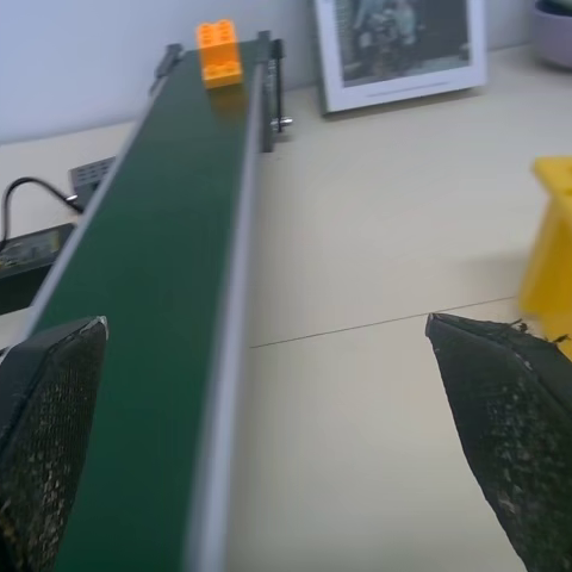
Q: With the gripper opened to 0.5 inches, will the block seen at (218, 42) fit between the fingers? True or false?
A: False.
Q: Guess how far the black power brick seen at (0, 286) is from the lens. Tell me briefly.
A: I'd estimate 13.0 inches.
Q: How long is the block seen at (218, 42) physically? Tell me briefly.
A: 2.1 inches.
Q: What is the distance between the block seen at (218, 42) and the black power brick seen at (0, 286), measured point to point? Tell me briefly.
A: Just about 10.3 inches.
